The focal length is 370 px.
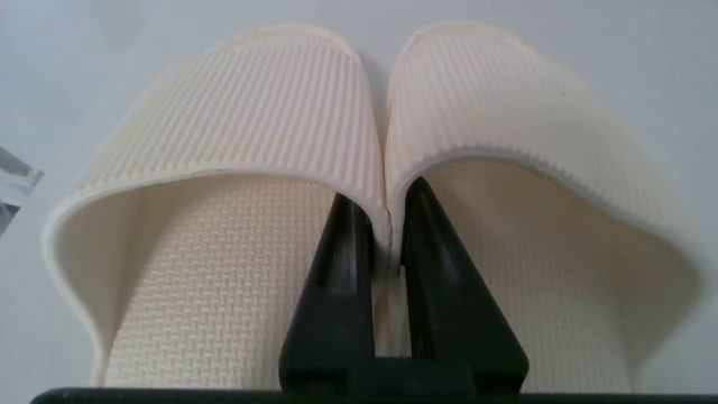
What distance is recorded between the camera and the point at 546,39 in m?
0.239

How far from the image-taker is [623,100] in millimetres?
216

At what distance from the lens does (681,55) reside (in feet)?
0.744
